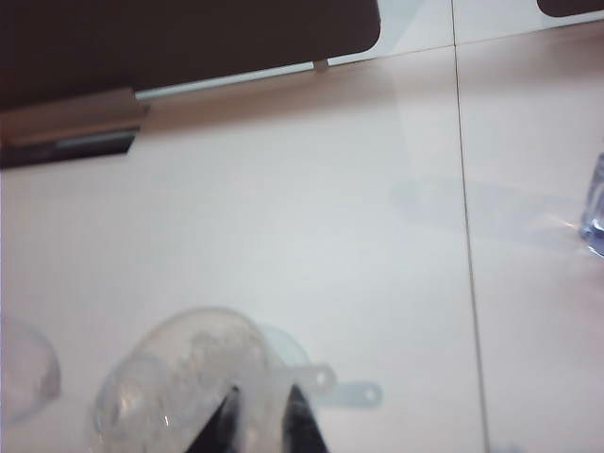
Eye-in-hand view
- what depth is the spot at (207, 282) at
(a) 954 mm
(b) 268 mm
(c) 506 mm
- (c)
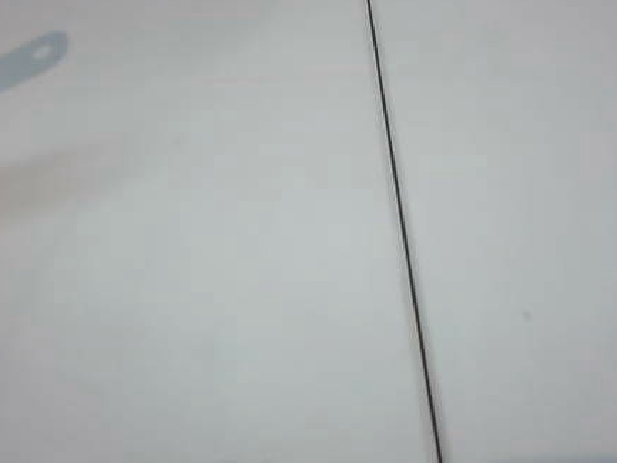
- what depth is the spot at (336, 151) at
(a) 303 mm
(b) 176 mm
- (b)
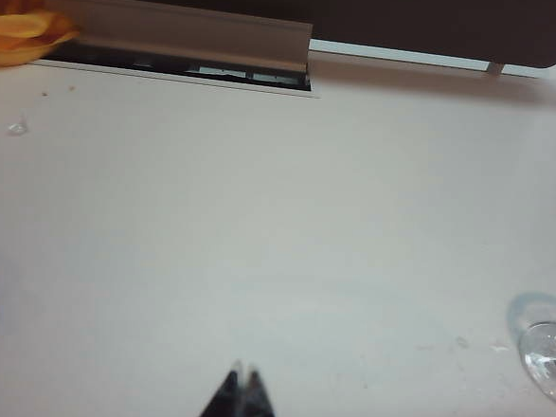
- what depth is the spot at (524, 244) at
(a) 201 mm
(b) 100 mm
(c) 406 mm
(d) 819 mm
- (c)
